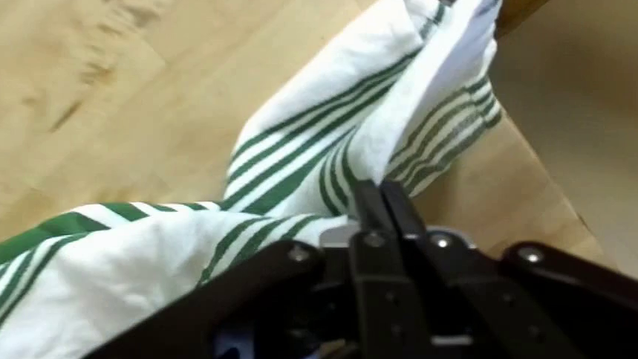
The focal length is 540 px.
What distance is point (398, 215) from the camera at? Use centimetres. About 14.4 cm from the camera.
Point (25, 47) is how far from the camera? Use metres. It's about 0.336 m away.
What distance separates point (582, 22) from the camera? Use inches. It's 41.4 in away.
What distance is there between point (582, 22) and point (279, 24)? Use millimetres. It comes to 889 mm.
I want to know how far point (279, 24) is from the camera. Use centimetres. It's about 35.1 cm away.
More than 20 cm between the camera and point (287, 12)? yes
